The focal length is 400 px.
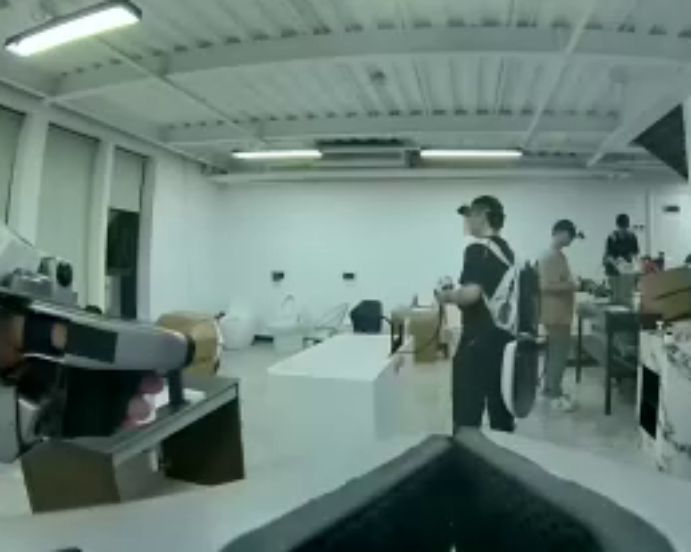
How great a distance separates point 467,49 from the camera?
2404 mm

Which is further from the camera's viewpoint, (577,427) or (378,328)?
(378,328)

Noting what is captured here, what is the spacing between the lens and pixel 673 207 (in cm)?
425.9

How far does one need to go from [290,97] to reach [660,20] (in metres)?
3.444

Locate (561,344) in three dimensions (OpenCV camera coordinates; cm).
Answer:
(177.7, 61.5, 305.7)

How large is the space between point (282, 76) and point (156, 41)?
1125 millimetres

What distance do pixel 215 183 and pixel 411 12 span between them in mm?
4416

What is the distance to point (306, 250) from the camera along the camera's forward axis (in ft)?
18.484

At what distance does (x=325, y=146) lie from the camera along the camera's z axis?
5.064m

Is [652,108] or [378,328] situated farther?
[378,328]

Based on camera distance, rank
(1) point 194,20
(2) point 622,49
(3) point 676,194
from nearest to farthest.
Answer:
(2) point 622,49 → (1) point 194,20 → (3) point 676,194

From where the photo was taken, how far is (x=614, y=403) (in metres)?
3.100

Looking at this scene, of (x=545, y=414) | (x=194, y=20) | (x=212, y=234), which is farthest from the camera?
(x=212, y=234)

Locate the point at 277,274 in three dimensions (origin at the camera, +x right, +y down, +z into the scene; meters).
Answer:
(-0.954, -0.015, 5.789)

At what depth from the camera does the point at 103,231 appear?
15.077 feet

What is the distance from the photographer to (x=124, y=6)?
6.137ft

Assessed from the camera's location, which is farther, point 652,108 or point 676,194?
point 676,194

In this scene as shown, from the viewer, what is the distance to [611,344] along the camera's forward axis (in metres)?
2.912

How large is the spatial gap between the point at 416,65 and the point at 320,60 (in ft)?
3.038

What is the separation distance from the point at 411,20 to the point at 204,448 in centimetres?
284.9

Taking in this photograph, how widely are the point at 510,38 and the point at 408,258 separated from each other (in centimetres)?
324.5

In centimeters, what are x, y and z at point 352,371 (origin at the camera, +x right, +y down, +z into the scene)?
(3.5, 64.4, 276.1)

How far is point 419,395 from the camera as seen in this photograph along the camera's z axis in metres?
3.888
